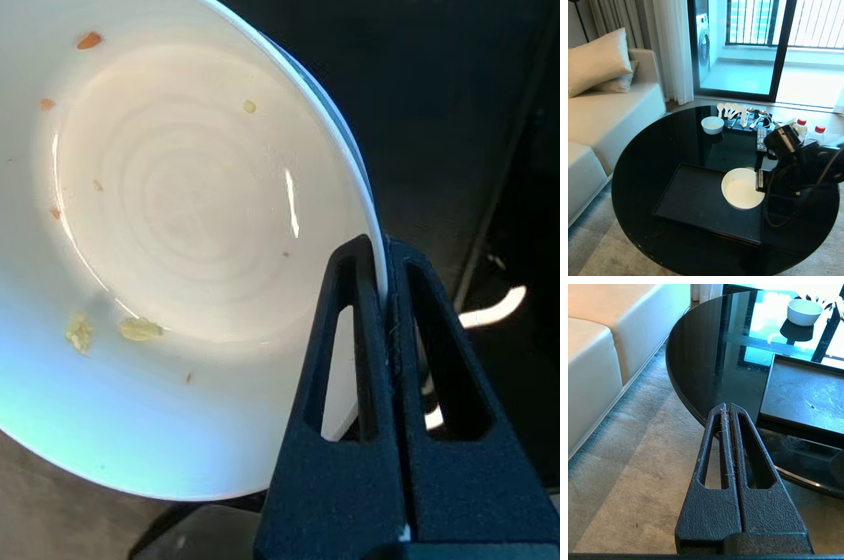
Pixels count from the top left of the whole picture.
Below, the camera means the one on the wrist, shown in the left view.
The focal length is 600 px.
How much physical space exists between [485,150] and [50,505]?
113.5cm

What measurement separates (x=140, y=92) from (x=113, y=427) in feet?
0.30

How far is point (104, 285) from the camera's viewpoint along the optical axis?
19.2 cm

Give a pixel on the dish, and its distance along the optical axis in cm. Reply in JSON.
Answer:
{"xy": [106, 219], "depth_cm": 18.3}

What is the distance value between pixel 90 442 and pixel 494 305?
0.600 ft

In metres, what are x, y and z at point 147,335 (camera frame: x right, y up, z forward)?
(-0.041, -0.017, 0.190)

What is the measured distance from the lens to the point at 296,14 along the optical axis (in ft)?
0.87

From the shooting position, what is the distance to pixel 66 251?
0.614 feet

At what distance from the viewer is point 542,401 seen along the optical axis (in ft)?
0.88

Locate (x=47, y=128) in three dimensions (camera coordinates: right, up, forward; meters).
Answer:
(-0.063, 0.042, 0.168)

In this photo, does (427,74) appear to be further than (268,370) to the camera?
Yes

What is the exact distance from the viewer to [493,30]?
0.24 m

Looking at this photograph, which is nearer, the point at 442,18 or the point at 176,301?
the point at 176,301

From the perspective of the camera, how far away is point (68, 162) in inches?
6.93

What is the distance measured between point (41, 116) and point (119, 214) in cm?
3.4

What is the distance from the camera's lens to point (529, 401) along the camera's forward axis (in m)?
0.27

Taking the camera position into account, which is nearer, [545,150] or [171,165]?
[171,165]

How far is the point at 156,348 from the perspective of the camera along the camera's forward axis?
0.19 metres
